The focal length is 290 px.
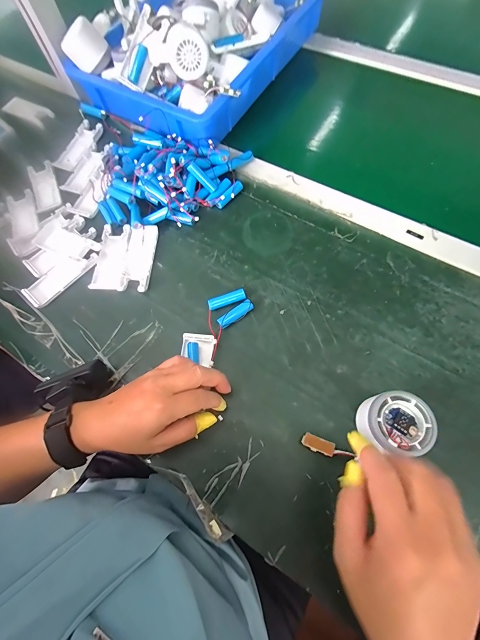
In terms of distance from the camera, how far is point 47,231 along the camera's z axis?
0.42 metres

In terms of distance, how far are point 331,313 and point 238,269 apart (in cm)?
13.7

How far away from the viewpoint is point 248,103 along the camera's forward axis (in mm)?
477

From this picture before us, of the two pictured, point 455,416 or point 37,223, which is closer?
point 455,416

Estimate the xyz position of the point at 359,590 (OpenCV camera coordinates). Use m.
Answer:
(0.077, 0.175, 0.193)

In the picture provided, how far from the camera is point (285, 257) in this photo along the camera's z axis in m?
0.41

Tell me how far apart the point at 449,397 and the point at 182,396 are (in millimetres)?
294

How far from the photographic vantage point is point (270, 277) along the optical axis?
39.7 centimetres

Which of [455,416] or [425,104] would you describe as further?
[425,104]

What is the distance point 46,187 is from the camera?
459mm

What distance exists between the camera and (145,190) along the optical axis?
408mm

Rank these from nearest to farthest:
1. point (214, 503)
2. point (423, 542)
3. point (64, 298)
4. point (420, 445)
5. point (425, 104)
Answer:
point (423, 542)
point (420, 445)
point (214, 503)
point (64, 298)
point (425, 104)

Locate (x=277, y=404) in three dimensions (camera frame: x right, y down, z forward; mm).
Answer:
(43, 97, 338)

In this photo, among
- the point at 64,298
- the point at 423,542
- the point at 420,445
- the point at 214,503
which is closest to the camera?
the point at 423,542

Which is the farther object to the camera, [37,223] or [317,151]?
[317,151]

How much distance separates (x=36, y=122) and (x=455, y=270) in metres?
0.77

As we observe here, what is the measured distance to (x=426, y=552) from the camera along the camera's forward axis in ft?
0.58

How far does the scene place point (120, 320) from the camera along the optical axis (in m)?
0.38

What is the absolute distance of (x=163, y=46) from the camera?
1.351 ft

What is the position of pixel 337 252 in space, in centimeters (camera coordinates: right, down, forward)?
(13.4, -9.5, 40.4)

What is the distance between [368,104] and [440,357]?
617 millimetres

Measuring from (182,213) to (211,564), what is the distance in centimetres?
43.0

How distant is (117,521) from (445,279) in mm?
458
